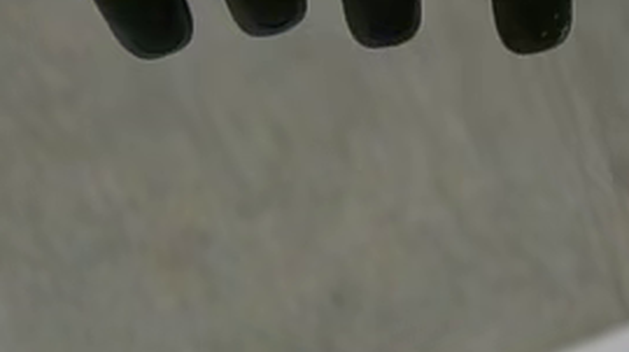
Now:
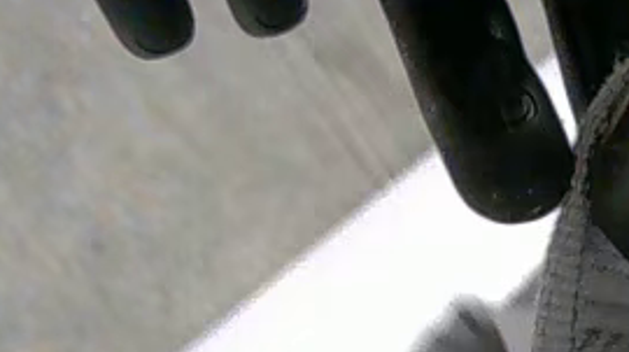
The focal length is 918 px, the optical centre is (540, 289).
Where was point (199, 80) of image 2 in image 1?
[489, 166]
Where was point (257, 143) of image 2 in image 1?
[523, 241]
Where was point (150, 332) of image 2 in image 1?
out of view
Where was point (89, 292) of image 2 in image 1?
[314, 339]
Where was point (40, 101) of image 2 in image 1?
[335, 144]
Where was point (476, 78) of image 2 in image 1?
moved
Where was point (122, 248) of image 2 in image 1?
[359, 306]
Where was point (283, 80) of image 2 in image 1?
[570, 185]
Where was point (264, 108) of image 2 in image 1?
[542, 208]
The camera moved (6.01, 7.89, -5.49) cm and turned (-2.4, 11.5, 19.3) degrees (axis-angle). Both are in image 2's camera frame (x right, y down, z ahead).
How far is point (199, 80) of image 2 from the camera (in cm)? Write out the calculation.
In image 1: (489, 166)
Lens distortion: small
Corrected for the turn = (489, 166) rotated by (2.4, -11.5, -19.3) degrees = (255, 179)
Disparity in y = 179 - 80 = 99 px
Pixels from centre = 179 - 289 = -110 px
Depth = (focal length * move down - pixels from centre * move ahead) / disparity = (918 * 7.89 - (-110) * (-5.49)) / 99 = (7243.02 - 603.9) / 99 = 6639.12 / 99 = 67.1 cm
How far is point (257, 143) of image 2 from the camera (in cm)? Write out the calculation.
In image 1: (523, 241)
Lens distortion: small
Corrected for the turn = (523, 241) rotated by (2.4, -11.5, -19.3) degrees = (317, 241)
Disparity in y = 241 - 143 = 98 px
Pixels from centre = 241 - 289 = -48 px
Depth = (focal length * move down - pixels from centre * move ahead) / disparity = (918 * 7.89 - (-48) * (-5.49)) / 98 = (7243.02 - 263.52) / 98 = 6979.5 / 98 = 71.2 cm
